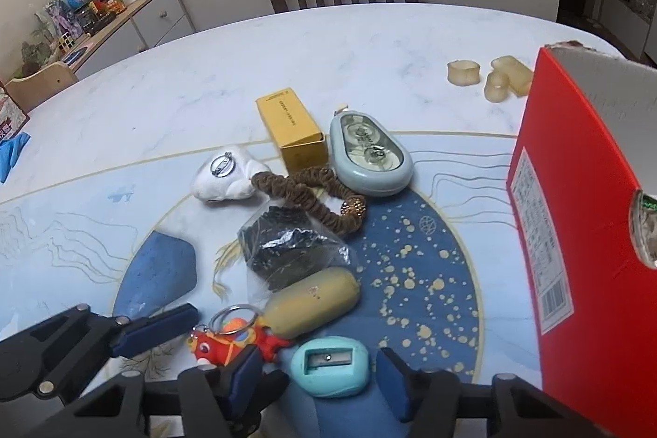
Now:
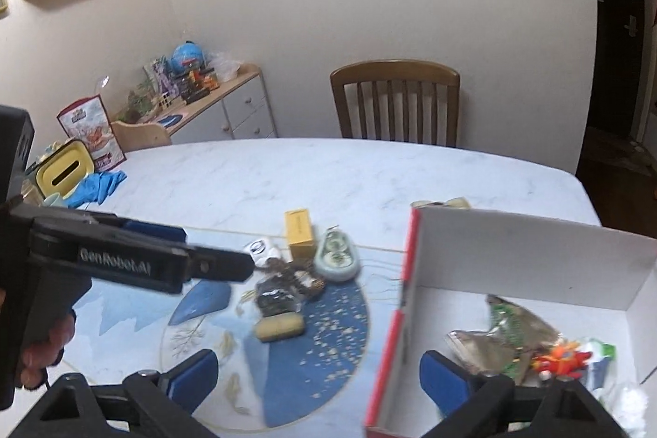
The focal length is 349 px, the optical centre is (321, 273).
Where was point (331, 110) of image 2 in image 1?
[264, 4]
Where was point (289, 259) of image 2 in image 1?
[284, 173]
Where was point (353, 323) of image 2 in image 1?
[441, 267]
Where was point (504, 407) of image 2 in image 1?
on the gripper
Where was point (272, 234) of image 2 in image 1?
[240, 142]
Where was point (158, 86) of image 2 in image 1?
[55, 30]
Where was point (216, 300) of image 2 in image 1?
[175, 277]
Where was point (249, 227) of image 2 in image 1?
[200, 141]
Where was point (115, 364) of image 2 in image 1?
hidden
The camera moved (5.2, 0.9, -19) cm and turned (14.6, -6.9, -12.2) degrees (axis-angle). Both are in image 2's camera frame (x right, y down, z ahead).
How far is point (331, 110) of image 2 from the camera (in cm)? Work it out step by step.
Match in image 1: (264, 4)
Lens distortion: too large to triangulate
Estimated depth ≈ 130.1 cm
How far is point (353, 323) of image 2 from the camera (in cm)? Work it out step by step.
Match in image 1: (441, 267)
Lens distortion: small
Without the rotation = (441, 267) rotated by (-14.6, 6.9, 12.2) degrees = (484, 392)
Parallax in x = 484 − 353 = 131 px
Pixels from centre = 484 − 321 = 163 px
Depth = (focal length × move right − pixels from centre × move ahead) ÷ parallax = (349 × 5.2 − 163 × (-19)) ÷ 131 = (1814.8 − (-3097)) ÷ 131 = 4911.8 ÷ 131 = 37.5 cm
